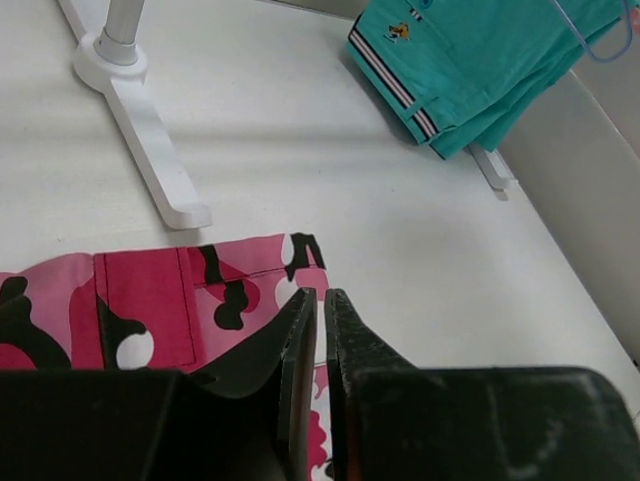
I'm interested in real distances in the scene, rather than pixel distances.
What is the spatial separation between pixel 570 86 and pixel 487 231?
0.293 meters

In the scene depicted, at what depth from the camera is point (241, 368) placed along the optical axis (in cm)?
7.9

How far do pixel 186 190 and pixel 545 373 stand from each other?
1.186ft

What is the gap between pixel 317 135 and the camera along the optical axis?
0.517 meters

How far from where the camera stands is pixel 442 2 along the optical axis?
54.5 centimetres

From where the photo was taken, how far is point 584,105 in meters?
0.657

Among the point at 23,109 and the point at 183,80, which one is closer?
the point at 23,109

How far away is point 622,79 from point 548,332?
0.388m

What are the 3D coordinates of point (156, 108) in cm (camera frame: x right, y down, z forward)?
(-15.6, -12.6, 42.3)

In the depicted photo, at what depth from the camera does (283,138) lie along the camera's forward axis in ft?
1.597

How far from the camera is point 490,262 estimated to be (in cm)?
55.6

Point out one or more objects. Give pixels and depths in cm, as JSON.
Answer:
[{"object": "teal garment", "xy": [477, 51], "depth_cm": 54.1}]

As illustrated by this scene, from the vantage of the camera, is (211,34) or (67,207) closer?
(67,207)

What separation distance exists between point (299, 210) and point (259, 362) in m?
0.365

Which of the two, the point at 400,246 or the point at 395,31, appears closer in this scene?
the point at 400,246

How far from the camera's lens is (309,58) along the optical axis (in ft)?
1.943

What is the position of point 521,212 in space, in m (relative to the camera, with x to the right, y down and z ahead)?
(0.309, -0.043, 0.657)

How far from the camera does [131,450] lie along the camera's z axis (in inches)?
1.24
